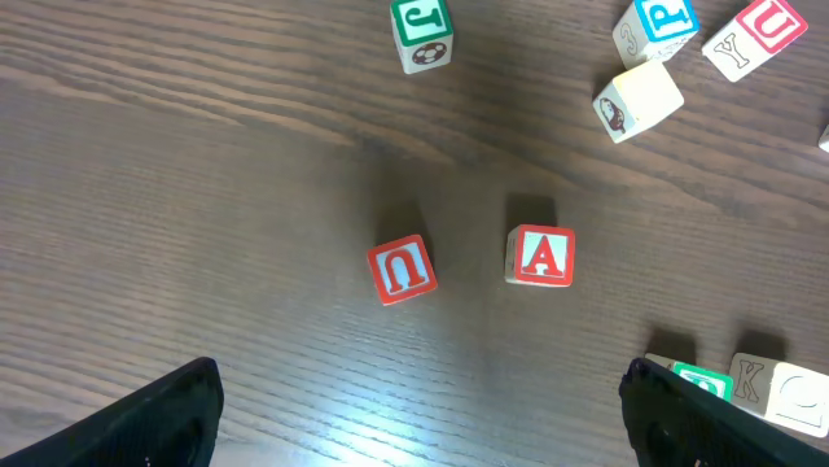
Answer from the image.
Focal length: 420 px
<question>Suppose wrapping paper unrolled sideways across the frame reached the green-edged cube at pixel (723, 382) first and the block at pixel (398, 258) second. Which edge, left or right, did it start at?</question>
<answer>Right.</answer>
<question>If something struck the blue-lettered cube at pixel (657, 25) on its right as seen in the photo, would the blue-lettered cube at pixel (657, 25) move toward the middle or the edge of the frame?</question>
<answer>The middle.</answer>
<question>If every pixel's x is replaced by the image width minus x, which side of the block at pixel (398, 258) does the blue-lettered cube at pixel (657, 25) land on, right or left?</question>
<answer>Left.</answer>
